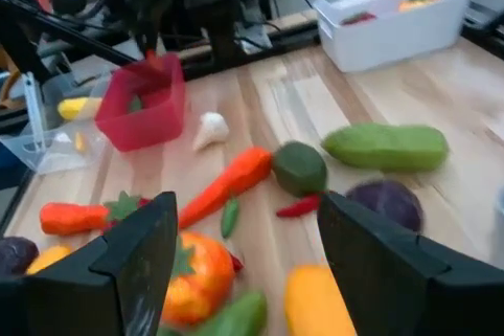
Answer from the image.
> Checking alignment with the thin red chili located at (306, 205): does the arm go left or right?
right
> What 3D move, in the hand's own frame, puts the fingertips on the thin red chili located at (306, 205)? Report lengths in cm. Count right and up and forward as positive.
8.2, -12.6, 21.8
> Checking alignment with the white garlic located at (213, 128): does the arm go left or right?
left
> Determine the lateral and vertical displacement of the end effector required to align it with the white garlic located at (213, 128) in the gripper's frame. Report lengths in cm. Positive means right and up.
-1.8, -8.4
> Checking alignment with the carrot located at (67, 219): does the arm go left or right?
left
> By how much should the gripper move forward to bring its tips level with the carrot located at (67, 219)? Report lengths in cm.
26.0
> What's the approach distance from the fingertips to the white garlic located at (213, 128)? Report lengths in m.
0.361
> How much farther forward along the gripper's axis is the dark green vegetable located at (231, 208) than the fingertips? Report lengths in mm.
243
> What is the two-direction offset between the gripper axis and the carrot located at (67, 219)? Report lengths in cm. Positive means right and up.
-19.6, -17.0
